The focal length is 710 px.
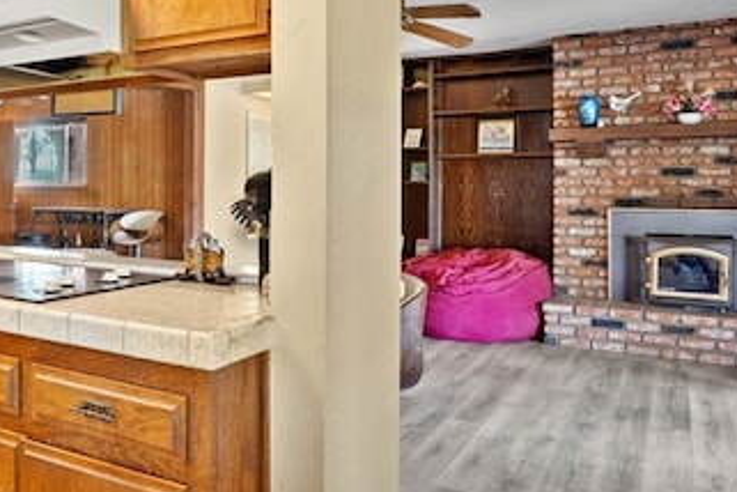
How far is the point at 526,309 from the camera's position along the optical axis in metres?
6.08

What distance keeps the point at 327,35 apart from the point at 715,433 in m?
3.44

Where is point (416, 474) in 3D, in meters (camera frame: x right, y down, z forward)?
(0.18, 0.95, 3.19)

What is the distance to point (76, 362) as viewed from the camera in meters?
1.46

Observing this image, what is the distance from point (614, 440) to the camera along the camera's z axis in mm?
3847

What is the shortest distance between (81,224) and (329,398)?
5.18 feet

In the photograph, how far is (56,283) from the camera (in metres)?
1.85

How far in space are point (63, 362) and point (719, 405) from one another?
4.09 m

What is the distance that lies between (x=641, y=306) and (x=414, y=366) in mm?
2675

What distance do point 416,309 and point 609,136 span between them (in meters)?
2.95

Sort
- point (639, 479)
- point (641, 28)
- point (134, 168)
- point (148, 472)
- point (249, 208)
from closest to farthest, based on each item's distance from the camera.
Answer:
point (148, 472), point (249, 208), point (134, 168), point (639, 479), point (641, 28)

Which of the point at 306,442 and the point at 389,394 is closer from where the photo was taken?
the point at 306,442

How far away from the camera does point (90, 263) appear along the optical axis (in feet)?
7.90

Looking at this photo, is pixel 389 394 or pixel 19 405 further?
pixel 389 394

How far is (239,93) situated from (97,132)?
665 mm

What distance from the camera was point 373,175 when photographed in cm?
172

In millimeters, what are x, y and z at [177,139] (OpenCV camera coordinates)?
(-687, -384, 2455)

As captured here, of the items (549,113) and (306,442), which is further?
(549,113)

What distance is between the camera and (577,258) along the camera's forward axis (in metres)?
6.27

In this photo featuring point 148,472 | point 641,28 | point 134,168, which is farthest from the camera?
point 641,28

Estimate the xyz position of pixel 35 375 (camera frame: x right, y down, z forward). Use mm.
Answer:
(-744, 293, 1513)

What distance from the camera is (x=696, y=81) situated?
5.84 m

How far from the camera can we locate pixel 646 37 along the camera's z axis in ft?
19.4
